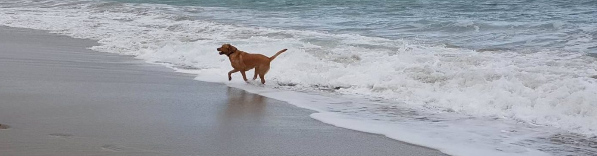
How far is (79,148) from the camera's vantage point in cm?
472

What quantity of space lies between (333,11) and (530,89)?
14.1 metres

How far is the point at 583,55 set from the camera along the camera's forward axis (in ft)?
32.0

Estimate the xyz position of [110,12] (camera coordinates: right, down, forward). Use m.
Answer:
(-5.69, -1.98, 21.36)

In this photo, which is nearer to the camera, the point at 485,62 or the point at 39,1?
the point at 485,62

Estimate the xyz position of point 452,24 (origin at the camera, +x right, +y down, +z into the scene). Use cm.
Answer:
(350, -120, 1548)

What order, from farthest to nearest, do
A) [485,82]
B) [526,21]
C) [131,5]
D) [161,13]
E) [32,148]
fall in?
1. [131,5]
2. [161,13]
3. [526,21]
4. [485,82]
5. [32,148]

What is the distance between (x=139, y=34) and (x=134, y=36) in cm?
43

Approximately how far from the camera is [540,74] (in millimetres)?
7979

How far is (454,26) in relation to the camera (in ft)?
49.8

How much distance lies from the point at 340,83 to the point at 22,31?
861 cm

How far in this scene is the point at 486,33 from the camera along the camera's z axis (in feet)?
45.5

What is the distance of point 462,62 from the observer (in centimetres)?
914

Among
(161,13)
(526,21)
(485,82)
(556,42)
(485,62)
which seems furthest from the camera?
(161,13)

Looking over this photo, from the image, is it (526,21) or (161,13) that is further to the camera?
(161,13)

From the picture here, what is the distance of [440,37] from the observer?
43.9 feet

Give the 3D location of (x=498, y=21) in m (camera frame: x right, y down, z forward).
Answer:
(4.84, -1.37, 16.52)

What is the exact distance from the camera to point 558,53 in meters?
10.2

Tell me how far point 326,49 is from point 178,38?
11.5 ft

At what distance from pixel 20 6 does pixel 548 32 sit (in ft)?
61.5

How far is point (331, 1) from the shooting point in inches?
1027

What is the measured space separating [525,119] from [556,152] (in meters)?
1.26

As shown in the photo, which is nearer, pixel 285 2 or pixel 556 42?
pixel 556 42
